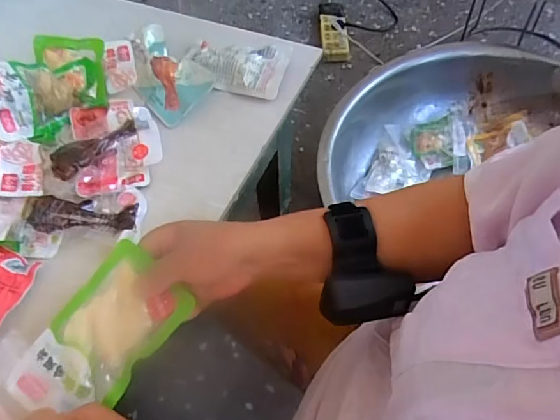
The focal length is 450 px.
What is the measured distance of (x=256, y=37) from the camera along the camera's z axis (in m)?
0.628

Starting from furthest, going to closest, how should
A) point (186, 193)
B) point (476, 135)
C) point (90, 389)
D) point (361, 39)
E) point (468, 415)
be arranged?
point (361, 39) → point (476, 135) → point (186, 193) → point (90, 389) → point (468, 415)

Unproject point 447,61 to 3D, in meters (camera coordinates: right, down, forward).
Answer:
(0.376, -0.334, 1.028)

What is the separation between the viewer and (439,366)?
0.766 ft

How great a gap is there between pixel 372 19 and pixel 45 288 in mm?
1238

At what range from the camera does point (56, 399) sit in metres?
0.333

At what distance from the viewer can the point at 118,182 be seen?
483 millimetres

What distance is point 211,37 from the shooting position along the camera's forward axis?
0.639 meters

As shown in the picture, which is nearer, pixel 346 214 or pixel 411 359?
pixel 411 359

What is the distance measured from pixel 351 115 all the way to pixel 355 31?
1.483ft

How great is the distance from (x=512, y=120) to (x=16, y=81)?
958 mm

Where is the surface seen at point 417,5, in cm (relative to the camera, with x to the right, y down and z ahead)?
(41.4, -61.7, 137.7)

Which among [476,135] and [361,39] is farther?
[361,39]

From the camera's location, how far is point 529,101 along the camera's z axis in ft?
3.299

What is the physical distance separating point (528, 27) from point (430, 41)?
0.969ft

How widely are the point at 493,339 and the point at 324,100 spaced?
1022 mm

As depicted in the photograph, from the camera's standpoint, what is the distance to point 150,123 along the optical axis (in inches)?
19.37

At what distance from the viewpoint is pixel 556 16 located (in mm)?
1303

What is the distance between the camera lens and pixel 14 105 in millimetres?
494

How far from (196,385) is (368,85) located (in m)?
0.681

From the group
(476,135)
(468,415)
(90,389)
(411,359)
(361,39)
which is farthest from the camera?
(361,39)

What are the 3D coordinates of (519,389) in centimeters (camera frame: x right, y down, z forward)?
(10.0, 7.5, 19.1)

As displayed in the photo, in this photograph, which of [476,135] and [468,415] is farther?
[476,135]
